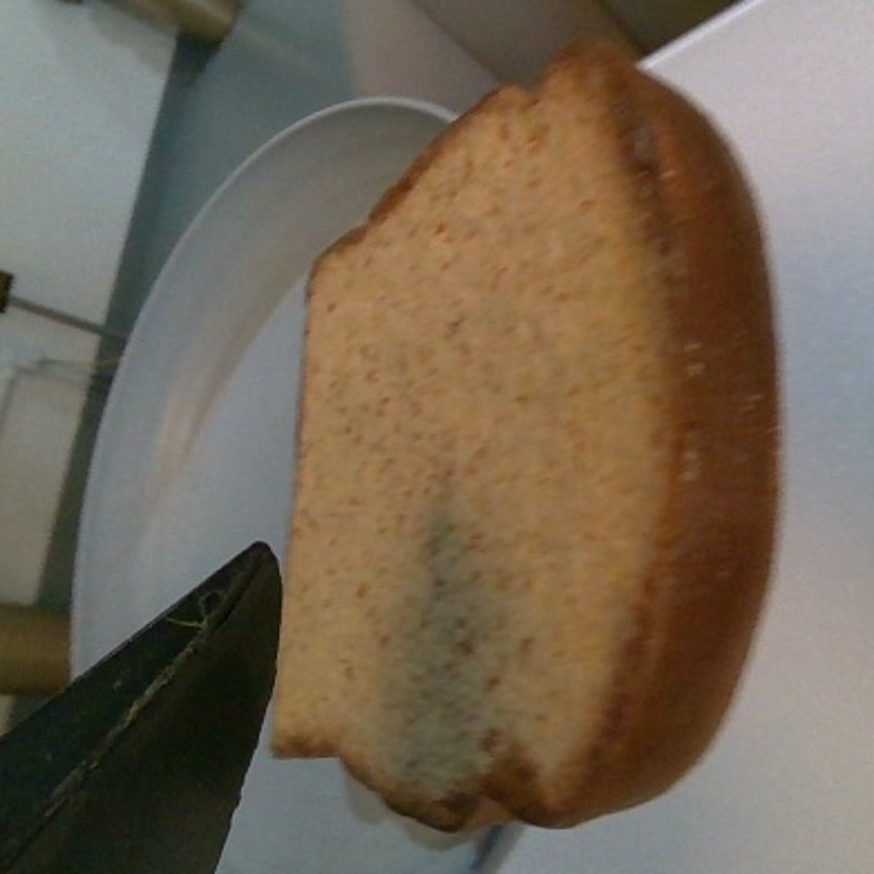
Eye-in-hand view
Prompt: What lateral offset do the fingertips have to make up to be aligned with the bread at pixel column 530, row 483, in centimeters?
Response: 1.4 centimeters to the left

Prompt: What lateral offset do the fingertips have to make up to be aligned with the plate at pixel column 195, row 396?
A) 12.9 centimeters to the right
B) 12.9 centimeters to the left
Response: B

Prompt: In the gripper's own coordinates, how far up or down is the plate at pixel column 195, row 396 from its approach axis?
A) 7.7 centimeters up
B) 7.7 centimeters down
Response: B

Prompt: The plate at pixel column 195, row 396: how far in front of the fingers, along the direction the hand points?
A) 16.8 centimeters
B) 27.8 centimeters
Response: A

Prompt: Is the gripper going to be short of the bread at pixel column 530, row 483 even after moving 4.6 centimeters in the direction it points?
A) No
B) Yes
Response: A

